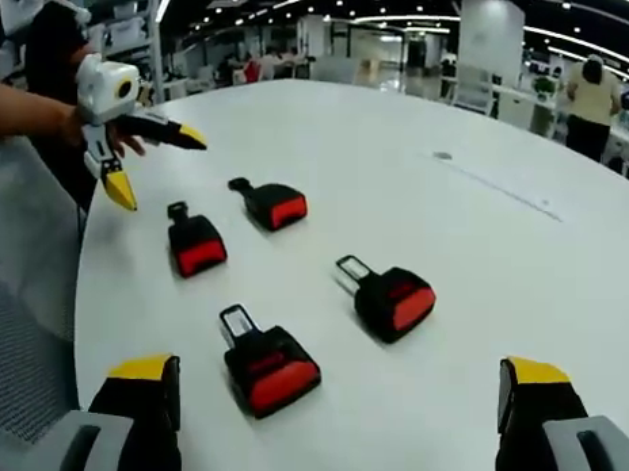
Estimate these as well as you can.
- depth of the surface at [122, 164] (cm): 55.9
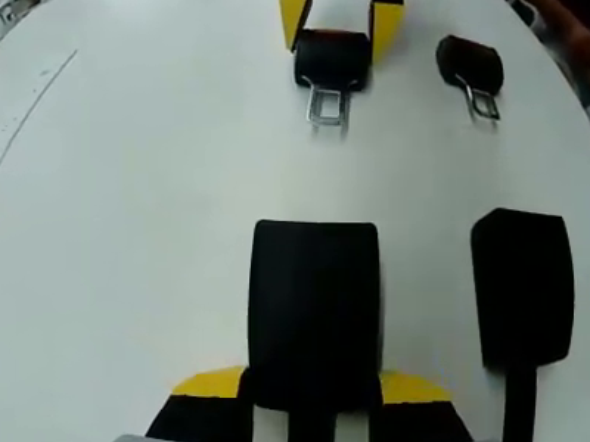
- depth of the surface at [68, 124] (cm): 20.4
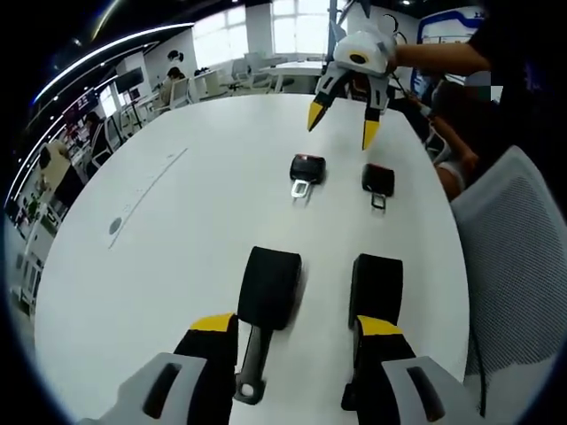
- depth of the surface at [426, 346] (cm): 13.8
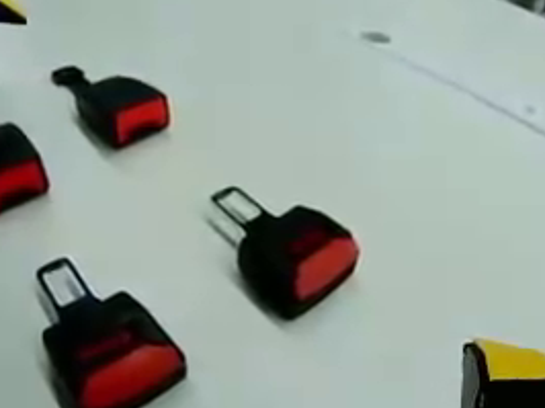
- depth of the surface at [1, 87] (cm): 35.4
